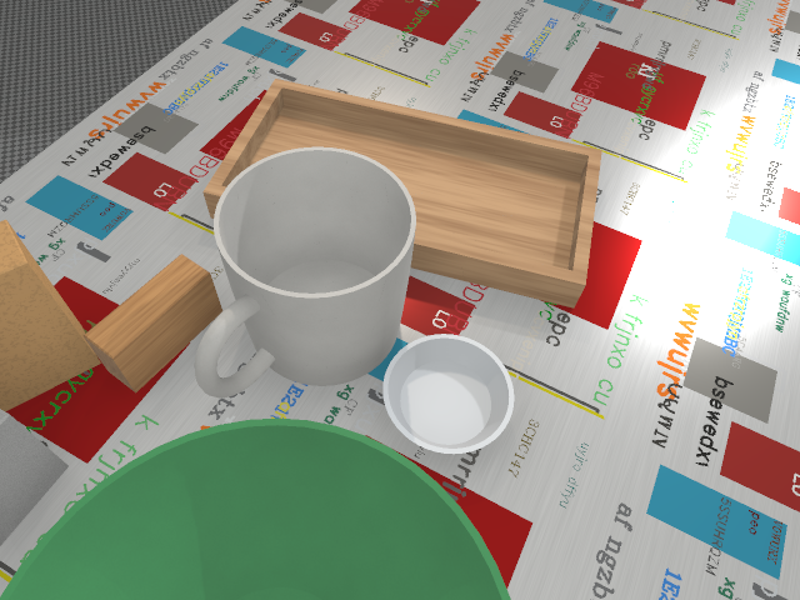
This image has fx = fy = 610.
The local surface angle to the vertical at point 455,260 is 1 deg.
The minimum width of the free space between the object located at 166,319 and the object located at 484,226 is 5.9cm.
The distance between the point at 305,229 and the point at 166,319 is 9.5cm.
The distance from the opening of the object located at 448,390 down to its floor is 1.3cm.
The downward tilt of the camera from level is 55 deg.
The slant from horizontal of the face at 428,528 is 52 deg.
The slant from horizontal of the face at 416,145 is 0 deg.
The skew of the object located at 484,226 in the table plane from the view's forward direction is 79 deg.
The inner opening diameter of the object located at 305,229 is 9.1cm.
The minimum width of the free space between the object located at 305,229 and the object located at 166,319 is 1.4cm.
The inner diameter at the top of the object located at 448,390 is 6.5cm.
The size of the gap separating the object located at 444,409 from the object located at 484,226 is 5.2cm.
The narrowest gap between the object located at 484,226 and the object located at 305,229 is 0.7cm.
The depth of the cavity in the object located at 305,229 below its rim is 8.9cm.
